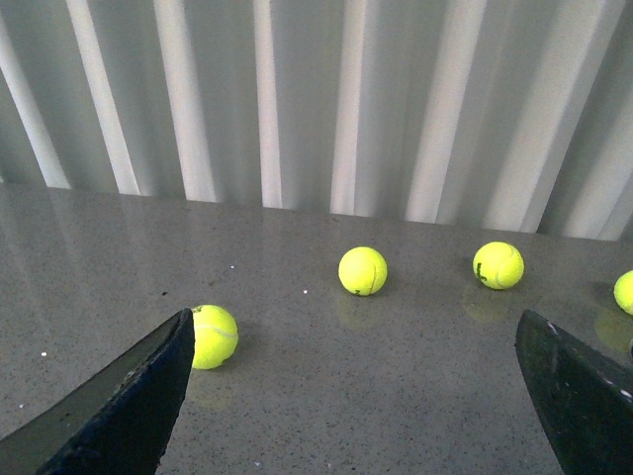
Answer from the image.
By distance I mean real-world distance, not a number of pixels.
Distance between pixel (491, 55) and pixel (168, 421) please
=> 67.5 cm.
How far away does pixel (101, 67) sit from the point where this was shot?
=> 65.9 cm.
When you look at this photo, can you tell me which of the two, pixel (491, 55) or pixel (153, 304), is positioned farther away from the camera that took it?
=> Pixel (491, 55).
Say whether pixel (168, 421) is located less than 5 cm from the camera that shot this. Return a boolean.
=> False
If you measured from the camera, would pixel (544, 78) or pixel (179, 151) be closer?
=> Pixel (544, 78).
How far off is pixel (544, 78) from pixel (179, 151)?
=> 63.0 cm.
